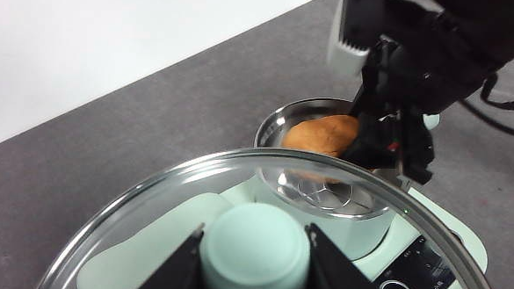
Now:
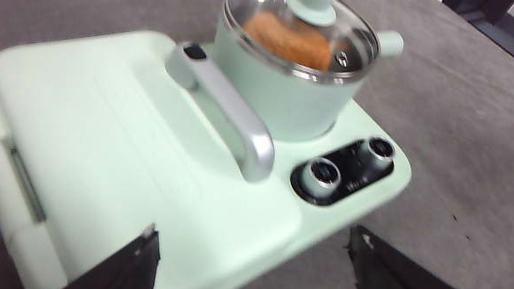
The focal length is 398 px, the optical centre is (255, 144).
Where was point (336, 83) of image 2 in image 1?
[383, 213]
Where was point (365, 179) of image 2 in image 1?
[439, 283]
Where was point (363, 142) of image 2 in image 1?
[424, 240]
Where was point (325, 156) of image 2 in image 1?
[392, 268]
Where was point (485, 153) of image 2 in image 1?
out of view
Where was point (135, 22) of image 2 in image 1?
[178, 151]
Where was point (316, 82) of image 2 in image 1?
[364, 219]
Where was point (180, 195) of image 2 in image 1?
out of view
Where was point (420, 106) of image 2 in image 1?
[475, 148]
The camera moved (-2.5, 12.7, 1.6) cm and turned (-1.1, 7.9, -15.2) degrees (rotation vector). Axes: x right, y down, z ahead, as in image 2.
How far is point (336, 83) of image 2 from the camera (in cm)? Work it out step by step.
In image 1: (383, 213)
Lens distortion: small
Without the rotation = (383, 213) rotated by (1.1, -7.9, 15.2) degrees = (304, 226)
Shift in y = 226 - 83 = 143 px
Pixels from centre = 226 - 144 = 82 px
Depth = (focal length · move down - pixels from centre · move ahead) / shift = (398 · 12.7 - 82 · 1.6) / 143 = (5054.6 - 131.2) / 143 = 4923.4 / 143 = 34.4 cm
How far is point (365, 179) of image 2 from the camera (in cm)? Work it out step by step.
In image 1: (439, 283)
Lens distortion: small
Without the rotation = (439, 283) rotated by (1.1, -7.9, 15.2) degrees = (337, 303)
Shift in y = 303 - 179 = 124 px
Pixels from centre = 303 - 144 = 159 px
Depth = (focal length · move down - pixels from centre · move ahead) / shift = (398 · 12.7 - 159 · 1.6) / 124 = (5054.6 - 254.4) / 124 = 4800.2 / 124 = 38.7 cm
